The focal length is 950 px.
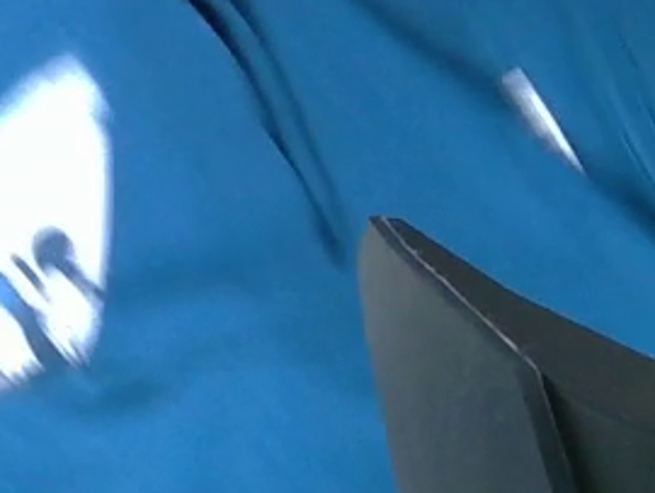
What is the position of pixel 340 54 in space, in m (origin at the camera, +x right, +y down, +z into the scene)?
(0.004, -0.055, 0.273)

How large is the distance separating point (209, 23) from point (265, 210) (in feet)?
0.207

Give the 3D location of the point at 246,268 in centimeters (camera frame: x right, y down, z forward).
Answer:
(-2.8, 0.7, 32.2)

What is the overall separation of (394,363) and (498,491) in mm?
40

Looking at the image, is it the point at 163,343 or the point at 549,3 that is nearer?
the point at 549,3

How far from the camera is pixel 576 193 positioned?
0.867 feet

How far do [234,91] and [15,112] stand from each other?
9.5 cm

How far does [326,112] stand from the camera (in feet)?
0.931

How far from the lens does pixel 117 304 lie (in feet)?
1.160

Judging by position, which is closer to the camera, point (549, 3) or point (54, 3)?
point (549, 3)

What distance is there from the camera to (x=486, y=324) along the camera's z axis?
103 millimetres

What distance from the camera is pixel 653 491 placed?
0.227ft

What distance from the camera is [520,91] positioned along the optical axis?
258mm

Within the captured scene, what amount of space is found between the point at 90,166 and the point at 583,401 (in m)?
0.273

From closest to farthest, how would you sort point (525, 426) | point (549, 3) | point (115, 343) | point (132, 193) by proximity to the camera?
point (525, 426) < point (549, 3) < point (132, 193) < point (115, 343)

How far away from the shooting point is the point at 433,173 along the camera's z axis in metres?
0.279

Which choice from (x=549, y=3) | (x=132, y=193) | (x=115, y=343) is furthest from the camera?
(x=115, y=343)

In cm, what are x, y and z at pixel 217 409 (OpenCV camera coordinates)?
(-4.1, 5.8, 35.3)

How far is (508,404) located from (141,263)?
0.852 feet

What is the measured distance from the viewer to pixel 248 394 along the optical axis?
13.55 inches

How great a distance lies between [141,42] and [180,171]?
0.045 m

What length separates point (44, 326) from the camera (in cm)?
37.6

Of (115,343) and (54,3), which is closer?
(54,3)
